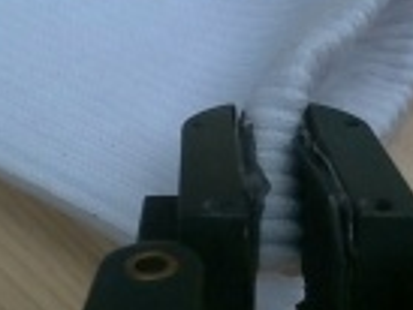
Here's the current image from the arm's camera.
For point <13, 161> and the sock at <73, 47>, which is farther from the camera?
The farther one is the sock at <73, 47>.
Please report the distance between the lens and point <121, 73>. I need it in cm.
Looks like 15.6 centimetres.
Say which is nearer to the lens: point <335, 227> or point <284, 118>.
Point <335, 227> is closer.
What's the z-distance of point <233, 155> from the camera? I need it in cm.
Depth: 9.1 centimetres.
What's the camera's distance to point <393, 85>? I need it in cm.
Looks like 14.5 centimetres.
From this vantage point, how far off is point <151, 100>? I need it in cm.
Looks like 14.9 centimetres.
